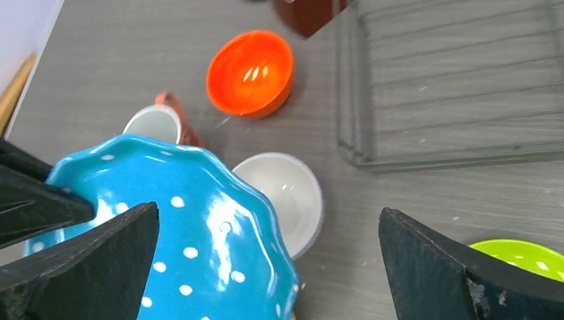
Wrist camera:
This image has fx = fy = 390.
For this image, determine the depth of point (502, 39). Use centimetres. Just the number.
43.6
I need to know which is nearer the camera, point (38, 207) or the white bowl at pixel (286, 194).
point (38, 207)
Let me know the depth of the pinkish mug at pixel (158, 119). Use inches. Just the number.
17.4
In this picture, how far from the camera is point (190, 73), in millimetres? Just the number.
577
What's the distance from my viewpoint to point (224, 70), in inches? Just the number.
19.6
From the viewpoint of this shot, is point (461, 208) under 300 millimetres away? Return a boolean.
false
